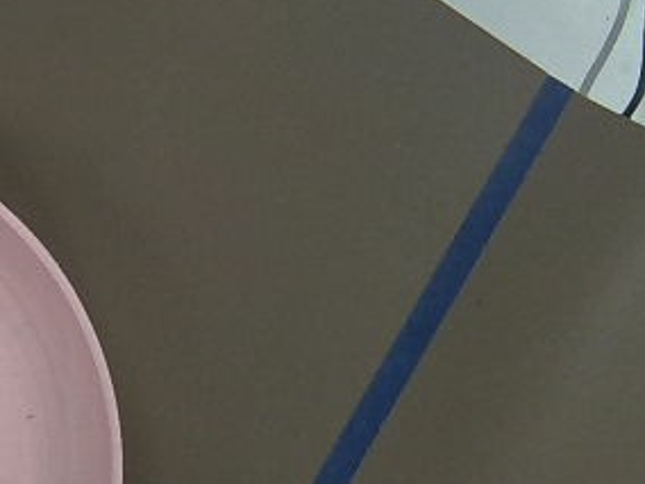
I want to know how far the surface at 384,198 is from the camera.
Estimated at 34.5 cm.
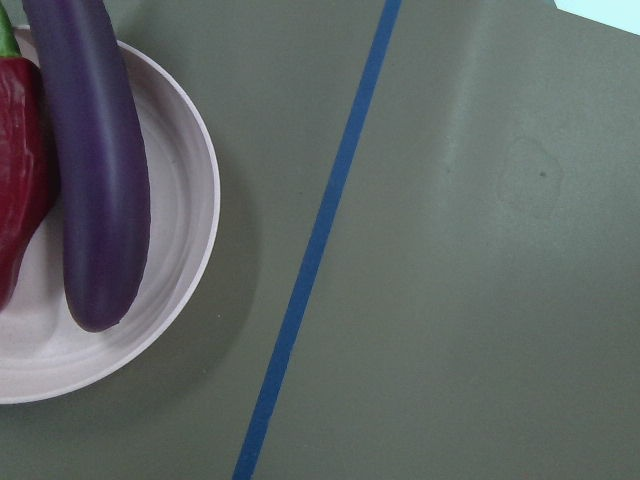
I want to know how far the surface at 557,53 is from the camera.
Estimated at 30.2 cm.
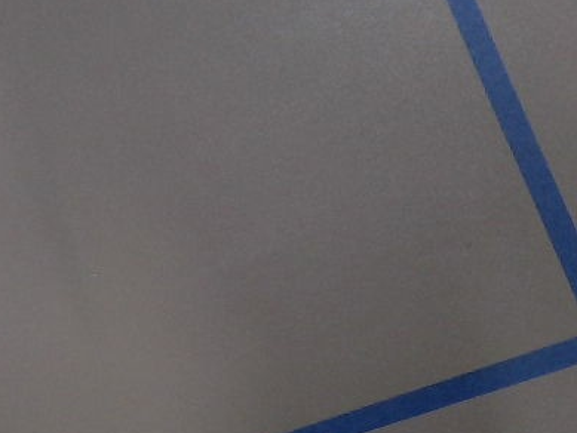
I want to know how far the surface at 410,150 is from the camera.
Estimated at 29.0 cm.
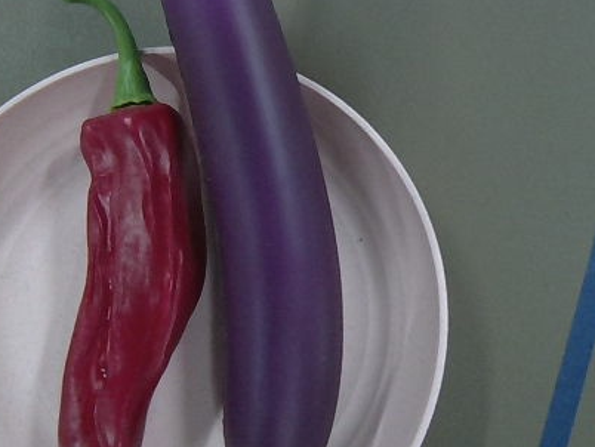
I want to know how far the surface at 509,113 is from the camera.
Estimated at 27.6 cm.
